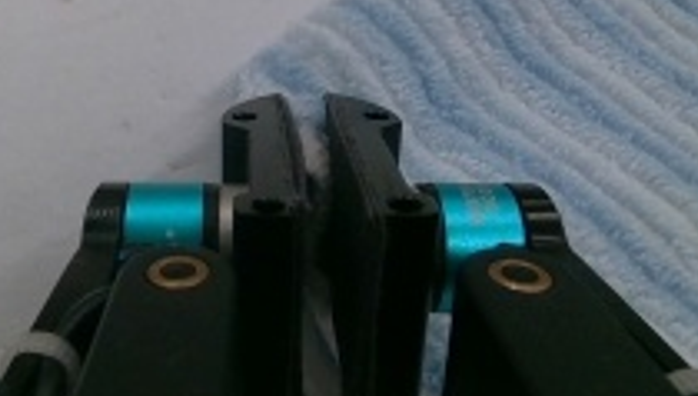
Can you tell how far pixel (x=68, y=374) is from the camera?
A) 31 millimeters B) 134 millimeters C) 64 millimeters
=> C) 64 millimeters
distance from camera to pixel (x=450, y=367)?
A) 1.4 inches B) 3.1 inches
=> B) 3.1 inches
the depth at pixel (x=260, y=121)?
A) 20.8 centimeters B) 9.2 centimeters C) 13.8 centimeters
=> B) 9.2 centimeters
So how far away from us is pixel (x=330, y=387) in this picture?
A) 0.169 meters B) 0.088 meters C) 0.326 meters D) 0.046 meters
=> B) 0.088 meters
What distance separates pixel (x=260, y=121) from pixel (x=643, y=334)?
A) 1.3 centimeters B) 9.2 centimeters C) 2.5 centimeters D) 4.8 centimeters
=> D) 4.8 centimeters
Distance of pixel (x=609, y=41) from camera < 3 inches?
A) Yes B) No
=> B) No
